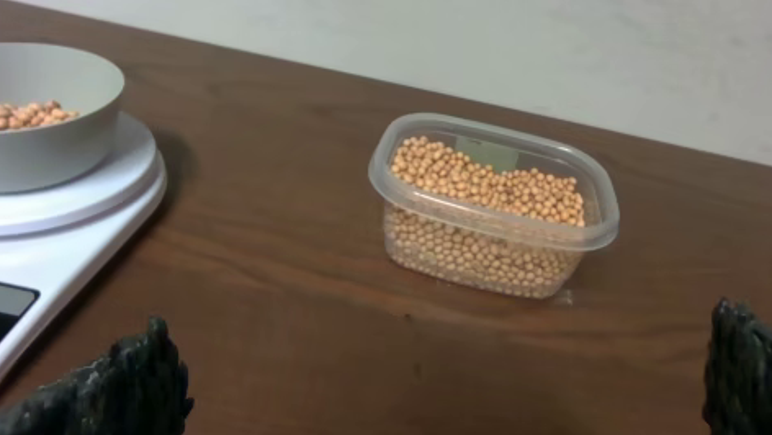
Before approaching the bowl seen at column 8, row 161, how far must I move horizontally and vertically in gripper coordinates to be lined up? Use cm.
Shift 22.0 cm left and 3.3 cm down.
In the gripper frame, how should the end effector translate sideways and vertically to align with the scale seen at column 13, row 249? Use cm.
Go 22.5 cm left and 7.9 cm down.
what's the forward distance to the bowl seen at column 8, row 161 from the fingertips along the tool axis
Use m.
Something like 0.178 m.
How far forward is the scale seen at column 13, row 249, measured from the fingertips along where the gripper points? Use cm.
Close to 16.7 cm.
